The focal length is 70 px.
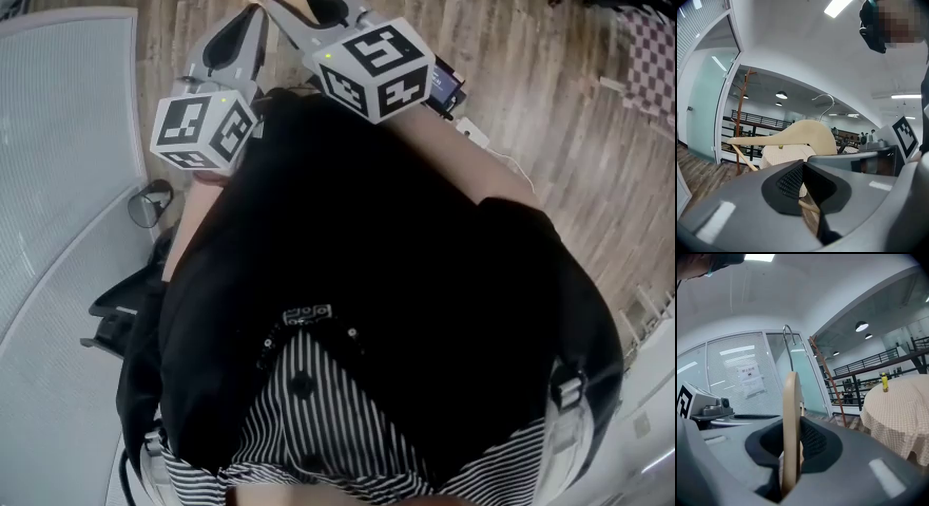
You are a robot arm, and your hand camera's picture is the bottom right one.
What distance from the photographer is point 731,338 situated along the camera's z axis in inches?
34.54

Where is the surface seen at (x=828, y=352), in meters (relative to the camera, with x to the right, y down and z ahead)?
(1.868, -1.945, 5.041)

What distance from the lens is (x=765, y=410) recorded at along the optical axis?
1067mm

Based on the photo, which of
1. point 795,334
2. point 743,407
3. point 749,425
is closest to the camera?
point 749,425

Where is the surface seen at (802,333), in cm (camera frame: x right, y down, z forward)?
(-0.3, -128.2, 184.9)

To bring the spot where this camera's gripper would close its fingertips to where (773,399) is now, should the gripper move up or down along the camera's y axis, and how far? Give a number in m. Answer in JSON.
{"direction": "down", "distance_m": 0.280}

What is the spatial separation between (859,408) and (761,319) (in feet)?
9.82

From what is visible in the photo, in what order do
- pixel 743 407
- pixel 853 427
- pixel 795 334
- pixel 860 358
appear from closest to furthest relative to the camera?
pixel 743 407 < pixel 853 427 < pixel 795 334 < pixel 860 358

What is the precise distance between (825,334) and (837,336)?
1.46 metres

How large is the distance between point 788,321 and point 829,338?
15.285 ft

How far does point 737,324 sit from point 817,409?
2911 millimetres

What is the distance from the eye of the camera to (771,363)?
1.25 meters

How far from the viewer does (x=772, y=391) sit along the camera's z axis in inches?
46.63

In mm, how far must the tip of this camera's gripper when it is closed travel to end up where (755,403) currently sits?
1192

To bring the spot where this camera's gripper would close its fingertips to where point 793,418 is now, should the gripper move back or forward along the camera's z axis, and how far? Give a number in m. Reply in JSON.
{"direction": "back", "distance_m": 0.037}

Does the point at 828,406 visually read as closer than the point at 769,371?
No

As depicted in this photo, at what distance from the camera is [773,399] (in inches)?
46.07

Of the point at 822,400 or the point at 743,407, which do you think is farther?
the point at 822,400

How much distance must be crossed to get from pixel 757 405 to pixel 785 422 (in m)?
1.23

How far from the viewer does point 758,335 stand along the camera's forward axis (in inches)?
46.38

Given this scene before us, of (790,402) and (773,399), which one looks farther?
(773,399)

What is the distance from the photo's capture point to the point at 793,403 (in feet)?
0.24

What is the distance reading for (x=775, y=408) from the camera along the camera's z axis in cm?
116.6

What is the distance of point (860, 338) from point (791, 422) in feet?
23.42

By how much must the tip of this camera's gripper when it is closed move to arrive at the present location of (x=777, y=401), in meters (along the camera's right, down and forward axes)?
(-0.418, 0.321, 1.102)

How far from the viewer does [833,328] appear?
13.389 feet

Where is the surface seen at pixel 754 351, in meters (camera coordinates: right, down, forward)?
(-0.855, -0.504, 1.097)
